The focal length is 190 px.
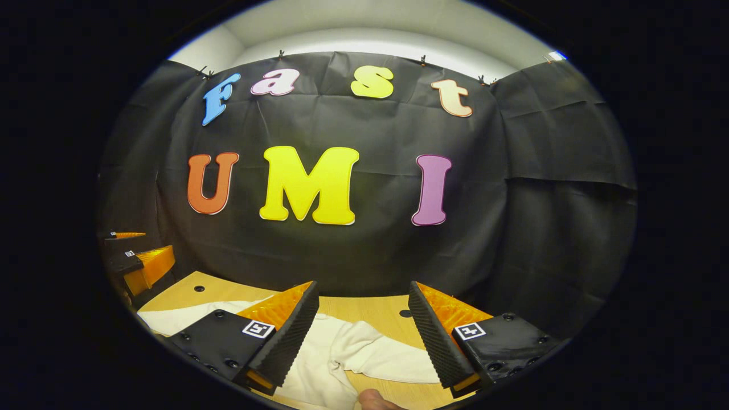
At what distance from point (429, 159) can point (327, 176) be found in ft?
1.479

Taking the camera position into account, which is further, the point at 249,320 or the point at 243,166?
the point at 243,166

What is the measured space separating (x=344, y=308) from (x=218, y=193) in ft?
2.595

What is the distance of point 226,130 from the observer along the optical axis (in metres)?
0.623

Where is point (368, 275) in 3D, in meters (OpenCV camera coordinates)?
(0.014, 0.329, 0.753)

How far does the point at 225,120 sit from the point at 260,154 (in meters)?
0.369

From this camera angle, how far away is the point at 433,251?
783 mm

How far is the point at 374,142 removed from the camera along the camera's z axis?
737 mm

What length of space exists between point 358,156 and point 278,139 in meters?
0.361

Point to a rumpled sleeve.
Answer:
(376,356)

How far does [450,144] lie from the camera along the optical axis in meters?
0.769

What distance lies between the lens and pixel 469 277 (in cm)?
79.2

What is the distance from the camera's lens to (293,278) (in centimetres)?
69.9

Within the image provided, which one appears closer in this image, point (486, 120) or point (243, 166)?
point (243, 166)

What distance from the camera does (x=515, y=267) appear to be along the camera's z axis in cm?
59.5

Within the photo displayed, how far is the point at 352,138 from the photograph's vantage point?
0.724m

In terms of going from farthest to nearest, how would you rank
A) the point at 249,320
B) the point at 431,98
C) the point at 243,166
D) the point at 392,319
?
the point at 431,98 > the point at 243,166 > the point at 392,319 > the point at 249,320

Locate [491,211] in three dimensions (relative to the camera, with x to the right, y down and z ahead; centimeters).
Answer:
(65.1, 1.0, 78.5)
